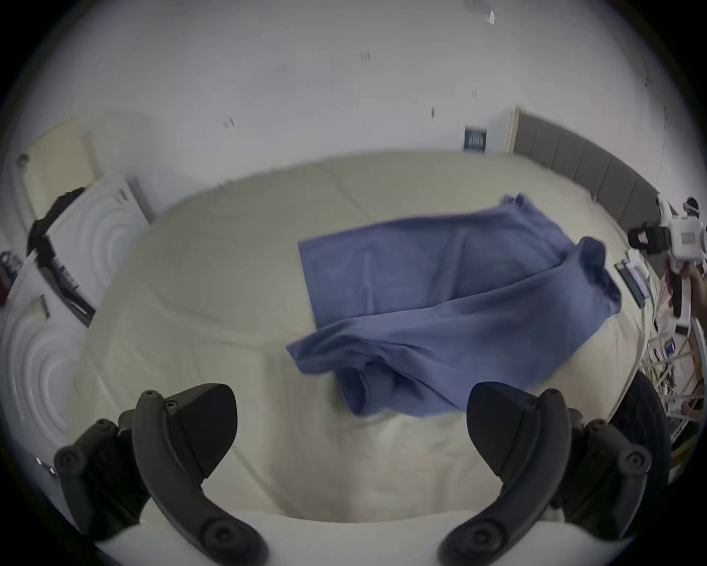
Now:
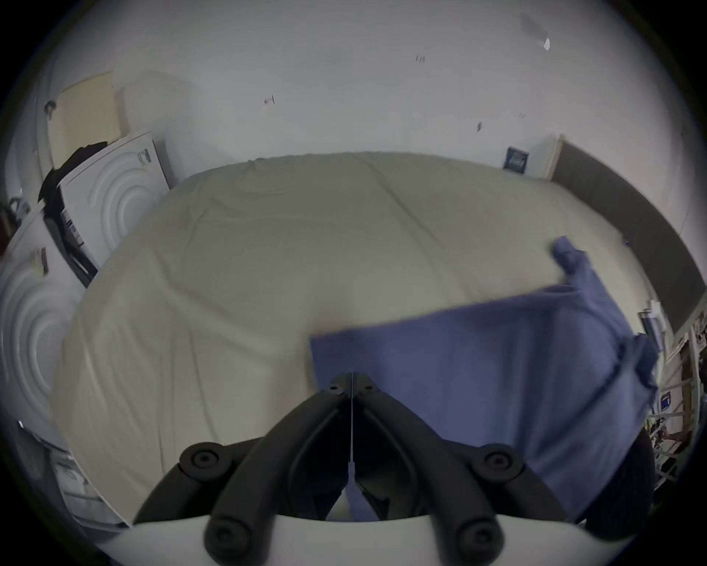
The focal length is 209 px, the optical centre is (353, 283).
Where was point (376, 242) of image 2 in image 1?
[328, 238]
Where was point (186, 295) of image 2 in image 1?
[183, 307]
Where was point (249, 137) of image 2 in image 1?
[216, 162]
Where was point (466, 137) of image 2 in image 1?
[416, 128]
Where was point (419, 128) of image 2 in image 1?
[369, 128]
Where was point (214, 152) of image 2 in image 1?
[186, 181]
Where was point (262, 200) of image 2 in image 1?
[234, 219]
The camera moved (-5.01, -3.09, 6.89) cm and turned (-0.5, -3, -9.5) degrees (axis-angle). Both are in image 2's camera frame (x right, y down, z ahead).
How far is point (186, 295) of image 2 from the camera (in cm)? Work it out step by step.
In image 1: (183, 307)
Lens distortion: too large to triangulate
Estimated depth: about 26.7 cm
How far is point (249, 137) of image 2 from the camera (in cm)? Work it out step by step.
In image 1: (216, 162)
Lens distortion: too large to triangulate
Estimated depth: about 70.7 cm
